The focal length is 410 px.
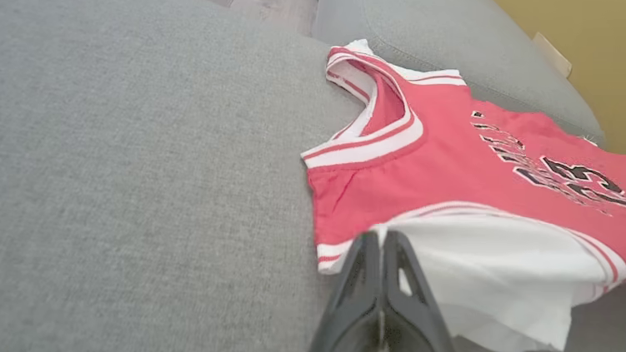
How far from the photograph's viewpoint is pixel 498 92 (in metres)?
0.680

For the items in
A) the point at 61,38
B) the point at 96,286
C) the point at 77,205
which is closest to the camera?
the point at 96,286

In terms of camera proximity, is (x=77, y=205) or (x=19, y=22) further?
(x=19, y=22)

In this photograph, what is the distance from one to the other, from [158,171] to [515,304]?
0.180 meters

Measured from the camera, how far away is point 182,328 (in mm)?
167

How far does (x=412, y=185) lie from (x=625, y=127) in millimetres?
786

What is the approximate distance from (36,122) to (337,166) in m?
0.154

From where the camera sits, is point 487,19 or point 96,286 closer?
point 96,286

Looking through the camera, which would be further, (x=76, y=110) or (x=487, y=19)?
(x=487, y=19)

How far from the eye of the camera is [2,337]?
15.0 cm

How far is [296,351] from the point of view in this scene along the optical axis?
0.172 metres

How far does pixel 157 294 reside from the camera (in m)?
0.174

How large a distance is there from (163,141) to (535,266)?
19.7 cm

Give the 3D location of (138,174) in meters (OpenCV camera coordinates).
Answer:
(-0.085, 0.000, 0.216)

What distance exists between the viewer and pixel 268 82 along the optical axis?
0.320 m

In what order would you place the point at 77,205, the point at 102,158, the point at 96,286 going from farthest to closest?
1. the point at 102,158
2. the point at 77,205
3. the point at 96,286

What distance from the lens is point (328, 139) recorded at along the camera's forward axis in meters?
0.286

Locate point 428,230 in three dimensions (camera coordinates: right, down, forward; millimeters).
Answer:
(39, 18, 134)

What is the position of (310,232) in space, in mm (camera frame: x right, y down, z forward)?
(-1, 30, 219)

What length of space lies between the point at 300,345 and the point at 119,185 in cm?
11.4

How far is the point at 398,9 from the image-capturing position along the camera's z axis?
29.29 inches

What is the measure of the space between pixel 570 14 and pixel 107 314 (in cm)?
126.7

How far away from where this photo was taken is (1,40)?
10.65 inches
